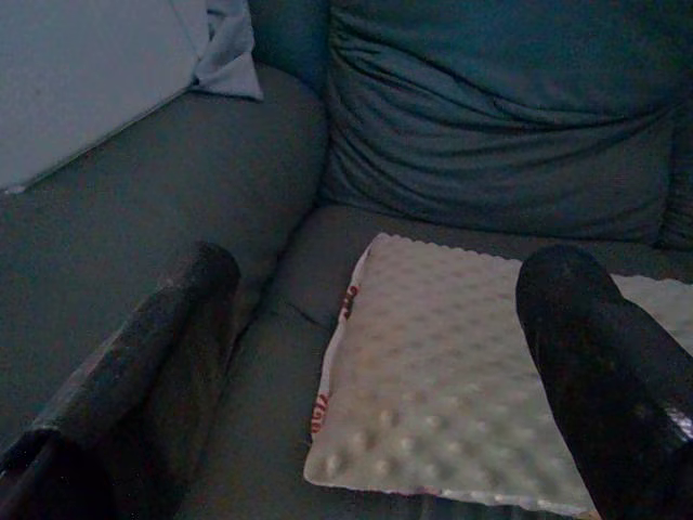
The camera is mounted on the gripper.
1. which is deeper the spot at (512, 432) or the spot at (392, 307)
the spot at (392, 307)
2. Estimate how far the spot at (512, 432) lies from the spot at (392, 307) in the physical scene.
13.2 cm
3. Estimate the true distance between the spot at (443, 353) and the spot at (601, 44).
46.1 cm
4. In three-dimensional space, how far apart are the spot at (507, 166) and the spot at (524, 164)?
2.3 cm
5. Guess how far the spot at (507, 166) is from the lens.
56.7 cm
6. Where along the depth axis is the spot at (601, 44), counting from the camera?
52.8 cm
7. What depth does the camera see the spot at (524, 164) at?
56.7 cm
8. camera to the spot at (50, 207) distance pls
28.0 cm
